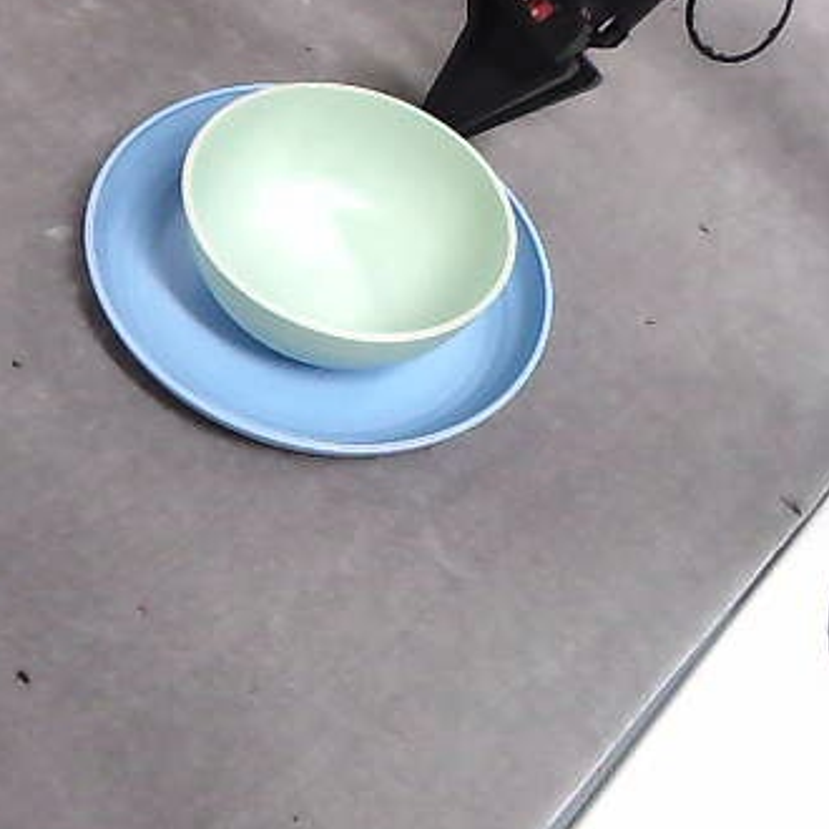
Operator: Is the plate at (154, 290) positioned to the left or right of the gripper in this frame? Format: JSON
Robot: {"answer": "left"}
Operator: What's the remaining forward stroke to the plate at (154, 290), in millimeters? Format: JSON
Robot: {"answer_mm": 334}
